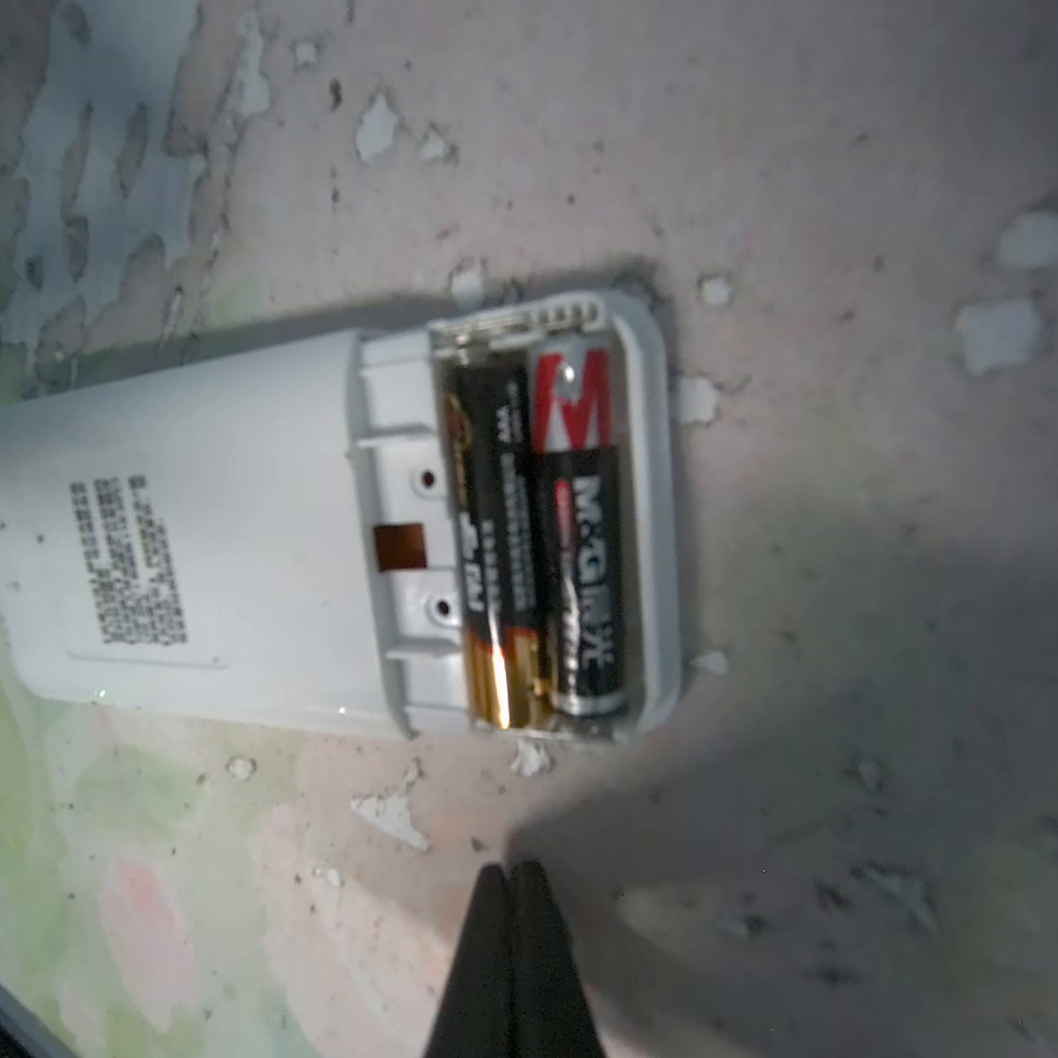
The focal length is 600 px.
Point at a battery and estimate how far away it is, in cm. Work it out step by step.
Position in the image: (569, 368)
Opposite edges: (570, 335), (588, 717)
Size in pixels = √((588 - 570)² + (717 - 335)²) = 382 px
True size ≈ 4.3 cm
Depth = focal length · true size / size in pixels = 600 · 4.3 / 382 = 6.8 cm
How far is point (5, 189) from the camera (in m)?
0.12
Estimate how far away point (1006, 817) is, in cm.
6.9
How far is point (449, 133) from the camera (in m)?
0.08
